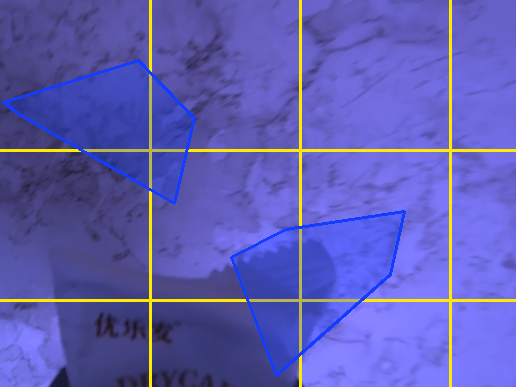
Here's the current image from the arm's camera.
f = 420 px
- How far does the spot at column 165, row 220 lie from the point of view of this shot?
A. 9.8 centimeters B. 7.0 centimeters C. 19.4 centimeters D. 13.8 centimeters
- D.
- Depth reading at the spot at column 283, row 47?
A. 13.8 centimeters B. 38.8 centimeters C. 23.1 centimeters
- A.
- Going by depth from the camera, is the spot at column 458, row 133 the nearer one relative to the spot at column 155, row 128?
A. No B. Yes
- A.
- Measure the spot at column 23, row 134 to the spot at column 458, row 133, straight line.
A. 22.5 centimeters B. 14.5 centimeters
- B.
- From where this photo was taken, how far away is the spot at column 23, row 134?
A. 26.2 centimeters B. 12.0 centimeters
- B.
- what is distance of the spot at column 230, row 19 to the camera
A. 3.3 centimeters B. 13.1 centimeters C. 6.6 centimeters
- B.
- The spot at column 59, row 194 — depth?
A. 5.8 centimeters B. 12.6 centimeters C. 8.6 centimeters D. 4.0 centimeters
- B.
